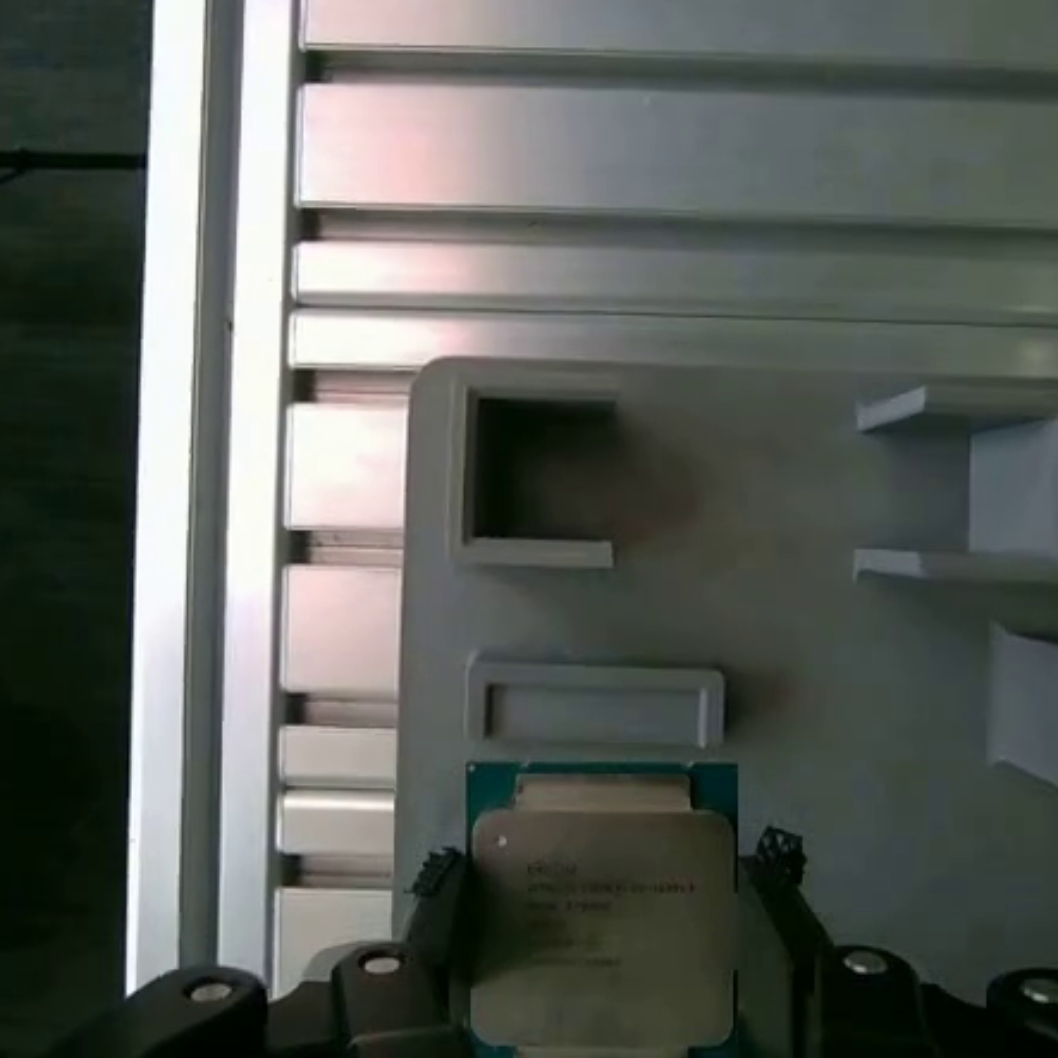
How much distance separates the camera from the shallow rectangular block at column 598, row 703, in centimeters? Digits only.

21.4

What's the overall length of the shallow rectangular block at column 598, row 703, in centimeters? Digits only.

5.7

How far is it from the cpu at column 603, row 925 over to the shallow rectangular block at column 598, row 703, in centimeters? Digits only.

6.6

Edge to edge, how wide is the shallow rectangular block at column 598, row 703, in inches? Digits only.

0.7

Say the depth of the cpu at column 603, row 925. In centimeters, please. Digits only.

15.2

